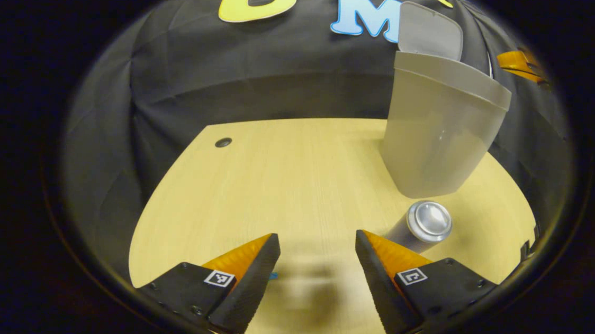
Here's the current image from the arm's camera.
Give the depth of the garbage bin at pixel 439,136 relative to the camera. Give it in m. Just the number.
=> 0.187
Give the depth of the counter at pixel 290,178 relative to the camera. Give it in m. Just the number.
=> 0.360
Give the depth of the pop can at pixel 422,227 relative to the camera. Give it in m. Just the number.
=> 0.128
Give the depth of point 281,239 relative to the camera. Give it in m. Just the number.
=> 0.249
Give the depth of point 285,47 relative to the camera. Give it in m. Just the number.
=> 0.462
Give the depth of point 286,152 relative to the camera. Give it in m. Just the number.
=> 0.437
